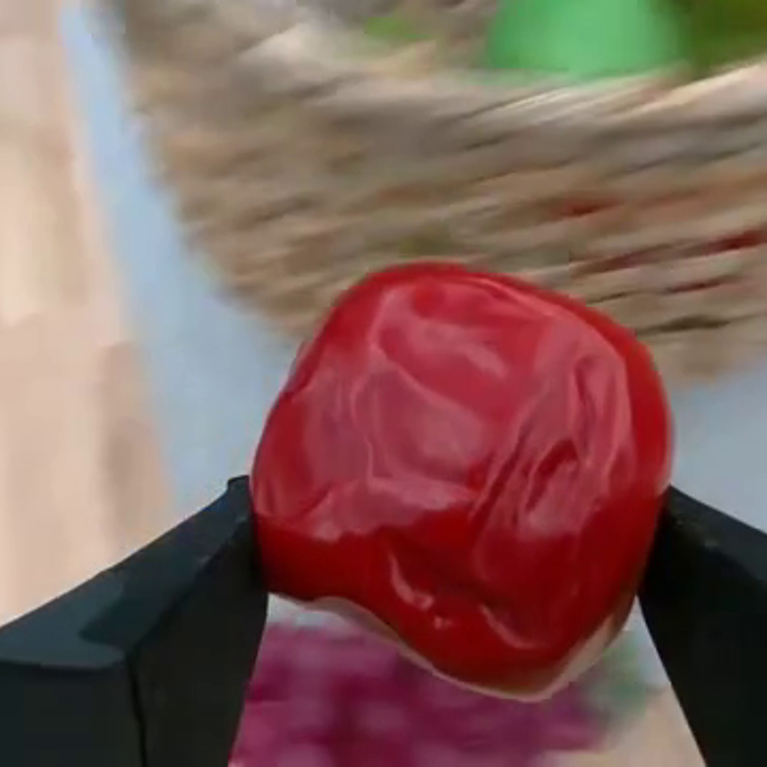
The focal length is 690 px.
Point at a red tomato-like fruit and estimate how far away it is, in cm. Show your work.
Location: (467, 446)
Endpoints: (289, 379), (646, 555)
Size in pixels = sqrt((646 - 289)^2 + (555 - 379)^2) = 398 px
True size: about 5.1 cm
Depth = focal length * true size / size in pixels = 690 * 5.1 / 398 = 8.8 cm
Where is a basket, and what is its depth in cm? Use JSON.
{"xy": [723, 201], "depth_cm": 12.4}
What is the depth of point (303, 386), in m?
0.091
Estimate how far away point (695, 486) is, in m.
0.257
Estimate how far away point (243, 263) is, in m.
0.187
